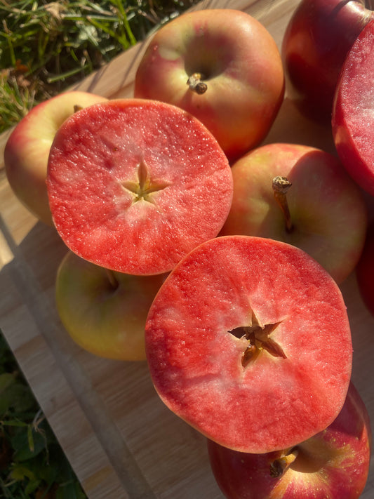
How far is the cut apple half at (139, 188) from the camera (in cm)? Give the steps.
Edges: (46, 187), (233, 187)
Real size ≈ 7.2 cm
Size in the image = 233 − 46 = 187 px
Focal length ≈ 460 px
Distance from the camera = focal length × real size / size in the image = 460 × 7.2 / 187 = 17.7 cm
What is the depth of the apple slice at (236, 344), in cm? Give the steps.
Edges: (250, 236), (250, 453)
Real size ≈ 7.3 cm
Size in the image = 453 − 236 = 217 px
Distance from the camera = focal length × real size / size in the image = 460 × 7.3 / 217 = 15.5 cm
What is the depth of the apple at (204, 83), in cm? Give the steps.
Edges: (155, 34), (277, 114)
Real size ≈ 6.5 cm
Size in the image = √((277 − 155)² + (114 − 34)²) = 146 px
Distance from the camera = focal length × real size / size in the image = 460 × 6.5 / 146 = 20.5 cm
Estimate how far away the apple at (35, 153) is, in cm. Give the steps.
Edges: (88, 92), (37, 218)
Real size ≈ 6.6 cm
Size in the image = √((88 − 37)² + (218 − 92)²) = 136 px
Distance from the camera = focal length × real size / size in the image = 460 × 6.6 / 136 = 22.3 cm
